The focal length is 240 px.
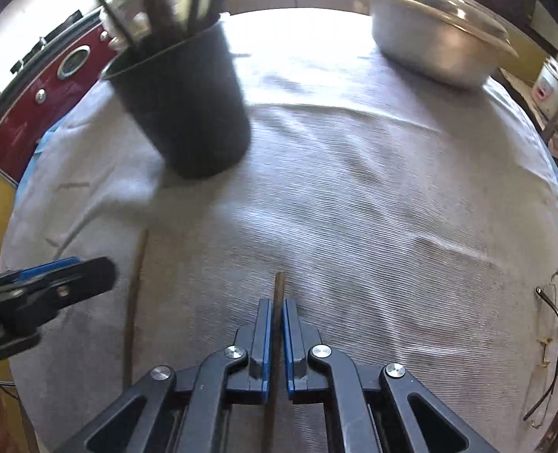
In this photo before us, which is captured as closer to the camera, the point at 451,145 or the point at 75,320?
the point at 75,320

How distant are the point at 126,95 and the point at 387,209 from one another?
6.16 inches

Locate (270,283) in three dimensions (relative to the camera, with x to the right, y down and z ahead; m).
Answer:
(-0.004, 0.030, 0.123)

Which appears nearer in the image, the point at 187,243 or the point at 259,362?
the point at 259,362

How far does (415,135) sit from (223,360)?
19.0 cm

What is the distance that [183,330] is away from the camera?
0.381 ft

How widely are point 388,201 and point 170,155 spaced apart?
0.454 feet

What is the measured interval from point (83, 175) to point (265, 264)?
0.726 ft

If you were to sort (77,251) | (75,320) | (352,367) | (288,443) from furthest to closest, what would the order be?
(77,251) → (75,320) → (288,443) → (352,367)

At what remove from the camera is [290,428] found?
89 millimetres

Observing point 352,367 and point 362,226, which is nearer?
point 352,367

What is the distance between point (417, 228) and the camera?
12.5 centimetres

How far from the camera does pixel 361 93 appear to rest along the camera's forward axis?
0.18 metres

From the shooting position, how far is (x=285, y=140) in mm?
161

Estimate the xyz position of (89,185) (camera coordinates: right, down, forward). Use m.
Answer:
(-0.183, -0.044, 0.175)

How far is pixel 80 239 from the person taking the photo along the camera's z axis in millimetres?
151

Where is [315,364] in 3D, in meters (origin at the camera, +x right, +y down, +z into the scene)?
(0.013, 0.047, 0.071)

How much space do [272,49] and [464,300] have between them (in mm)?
310

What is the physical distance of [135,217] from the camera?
0.15 meters

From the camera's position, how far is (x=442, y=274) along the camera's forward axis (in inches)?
4.42

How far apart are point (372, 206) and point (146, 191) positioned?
0.16 meters

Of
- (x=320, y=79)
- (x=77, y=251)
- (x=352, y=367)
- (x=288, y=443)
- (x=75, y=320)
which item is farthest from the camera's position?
(x=320, y=79)

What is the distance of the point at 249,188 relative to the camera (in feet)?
0.48
